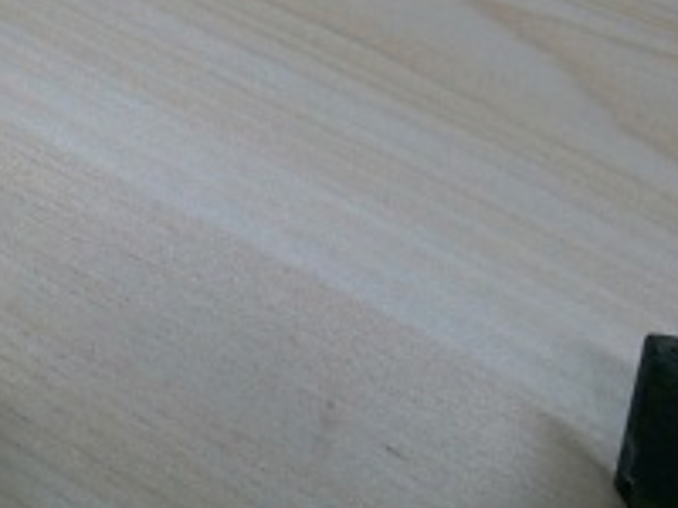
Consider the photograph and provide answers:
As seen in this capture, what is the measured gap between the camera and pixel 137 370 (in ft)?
0.358

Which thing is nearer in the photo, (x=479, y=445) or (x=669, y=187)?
(x=479, y=445)

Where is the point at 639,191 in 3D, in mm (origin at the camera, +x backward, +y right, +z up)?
(-138, 50, 10)

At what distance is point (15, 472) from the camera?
0.099 m

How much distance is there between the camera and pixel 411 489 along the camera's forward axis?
10.7cm

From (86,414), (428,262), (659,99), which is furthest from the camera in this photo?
(659,99)

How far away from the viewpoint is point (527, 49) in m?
0.152

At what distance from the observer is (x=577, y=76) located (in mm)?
150

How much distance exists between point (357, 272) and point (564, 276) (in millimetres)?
34

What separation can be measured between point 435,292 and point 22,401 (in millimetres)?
68

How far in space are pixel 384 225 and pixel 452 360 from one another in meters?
0.026

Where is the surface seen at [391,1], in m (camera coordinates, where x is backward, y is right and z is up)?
(-0.153, 0.009, 0.049)

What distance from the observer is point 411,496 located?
4.20 inches

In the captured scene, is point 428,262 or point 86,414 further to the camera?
point 428,262

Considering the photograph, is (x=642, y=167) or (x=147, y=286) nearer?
(x=147, y=286)

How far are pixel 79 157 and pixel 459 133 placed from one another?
0.068m

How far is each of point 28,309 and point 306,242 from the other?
0.154 ft

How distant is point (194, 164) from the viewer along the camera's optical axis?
0.129 metres

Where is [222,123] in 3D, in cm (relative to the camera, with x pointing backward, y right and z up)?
(-13.4, -2.1, 2.4)

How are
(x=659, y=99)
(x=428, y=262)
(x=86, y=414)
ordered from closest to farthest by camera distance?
(x=86, y=414) → (x=428, y=262) → (x=659, y=99)

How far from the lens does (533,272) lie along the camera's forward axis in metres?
0.128

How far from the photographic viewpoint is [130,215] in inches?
4.81

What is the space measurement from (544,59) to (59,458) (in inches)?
4.47
